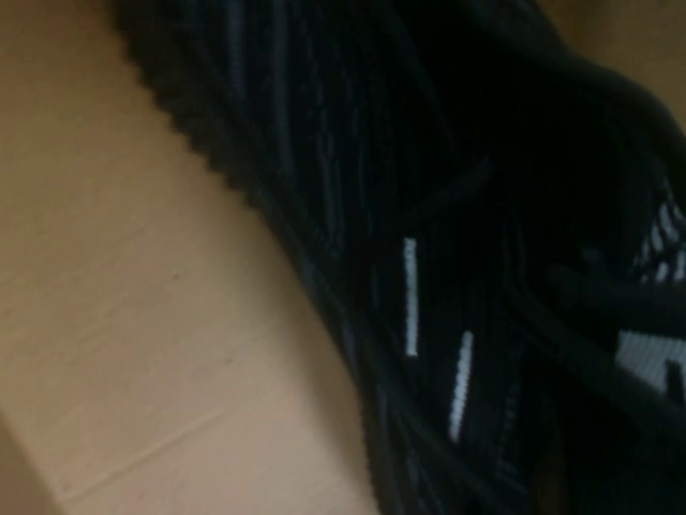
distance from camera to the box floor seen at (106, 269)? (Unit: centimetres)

20.3

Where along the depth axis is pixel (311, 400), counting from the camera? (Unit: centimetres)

21.4

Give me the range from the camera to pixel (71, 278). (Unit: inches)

7.9

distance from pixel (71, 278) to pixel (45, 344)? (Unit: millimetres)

22

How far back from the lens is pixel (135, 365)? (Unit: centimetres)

20.8

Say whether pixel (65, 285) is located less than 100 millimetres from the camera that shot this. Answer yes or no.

No.

